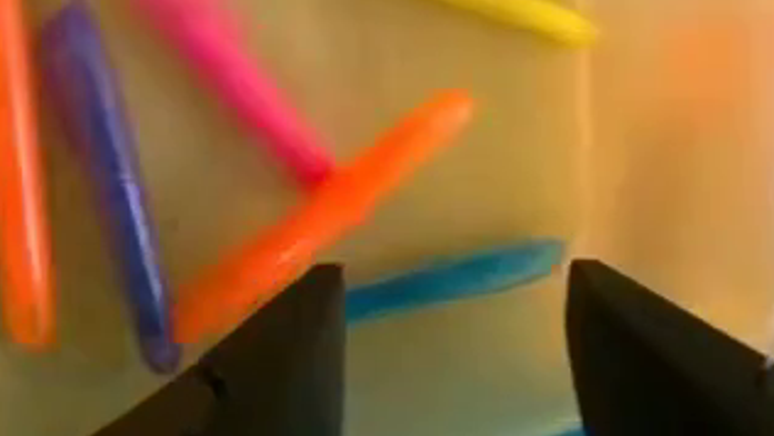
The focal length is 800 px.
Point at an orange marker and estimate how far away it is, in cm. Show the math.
Position in the image: (268, 263)
Endpoints: (178, 332), (472, 103)
Apparent size = sqrt((472 - 178)^2 + (332 - 103)^2) = 373 px
True size: about 9.4 cm
Depth = focal length * true size / apparent size = 800 * 9.4 / 373 = 20.2 cm
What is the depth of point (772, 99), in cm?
23.1
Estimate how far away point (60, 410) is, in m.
0.187
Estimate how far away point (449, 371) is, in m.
0.219
